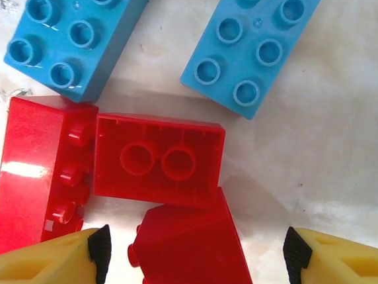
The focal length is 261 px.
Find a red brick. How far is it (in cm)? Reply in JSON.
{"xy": [195, 252], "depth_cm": 9.4}
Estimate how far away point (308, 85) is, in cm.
11.6
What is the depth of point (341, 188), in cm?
12.5
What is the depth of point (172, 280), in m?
0.095
